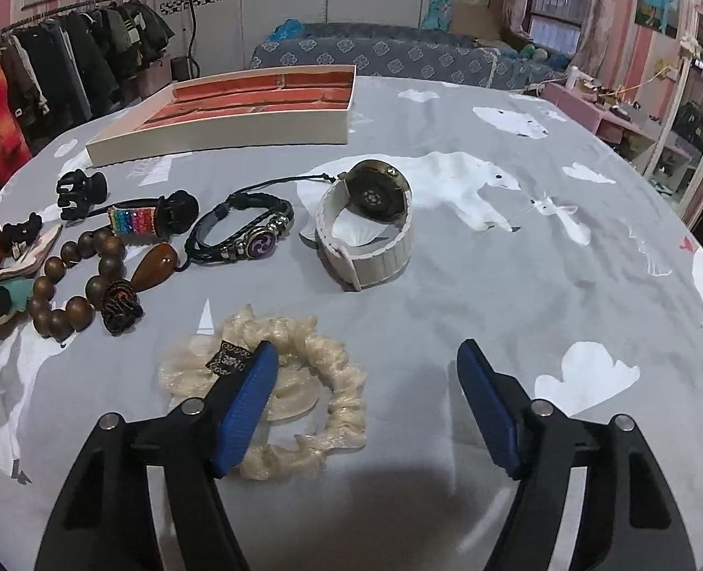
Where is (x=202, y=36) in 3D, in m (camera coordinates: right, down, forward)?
(-1.665, -2.645, 2.263)

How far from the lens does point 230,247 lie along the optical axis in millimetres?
166

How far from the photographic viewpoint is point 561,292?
0.155 m

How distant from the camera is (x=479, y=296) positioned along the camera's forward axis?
155mm

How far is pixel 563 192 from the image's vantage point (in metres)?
0.224

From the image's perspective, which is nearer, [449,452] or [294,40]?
[449,452]

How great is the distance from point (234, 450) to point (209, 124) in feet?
0.935

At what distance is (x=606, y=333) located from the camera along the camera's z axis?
0.132m

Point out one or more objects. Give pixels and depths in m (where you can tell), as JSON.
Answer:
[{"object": "white watch", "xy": [370, 234], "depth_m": 0.188}, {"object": "pink side table", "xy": [617, 120]}, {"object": "cream scrunchie", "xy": [346, 393], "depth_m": 0.102}]

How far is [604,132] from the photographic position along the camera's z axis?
116.6 cm

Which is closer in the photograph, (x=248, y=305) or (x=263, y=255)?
(x=248, y=305)

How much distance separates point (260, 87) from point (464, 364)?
1.645ft

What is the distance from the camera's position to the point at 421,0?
2226 mm

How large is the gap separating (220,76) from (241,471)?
54.1 centimetres

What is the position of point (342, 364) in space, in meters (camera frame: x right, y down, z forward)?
(-0.003, 0.028, 0.108)

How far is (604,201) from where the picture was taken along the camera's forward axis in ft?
0.726

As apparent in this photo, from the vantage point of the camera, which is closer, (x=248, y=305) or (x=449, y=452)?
(x=449, y=452)

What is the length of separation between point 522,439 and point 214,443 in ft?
0.253
